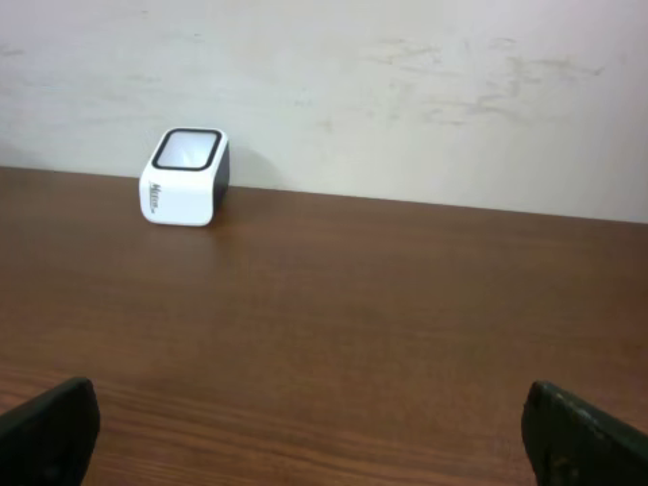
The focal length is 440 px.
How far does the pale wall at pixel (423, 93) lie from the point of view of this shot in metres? The estimated depth of the pale wall at pixel (423, 93) from the camera is 0.562 metres.
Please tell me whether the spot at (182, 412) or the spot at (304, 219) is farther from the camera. In terms of distance to the camera, between the spot at (182, 412) and the spot at (304, 219) the larger belongs to the spot at (304, 219).
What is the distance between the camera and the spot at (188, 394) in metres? Relative to the camera, the spot at (188, 394) sits at a depth of 0.309 metres.
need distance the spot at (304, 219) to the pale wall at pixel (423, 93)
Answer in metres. The Euclidean distance from the spot at (304, 219) to the pale wall at pixel (423, 93) measures 0.221 metres.
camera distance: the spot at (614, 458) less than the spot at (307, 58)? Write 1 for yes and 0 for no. 1
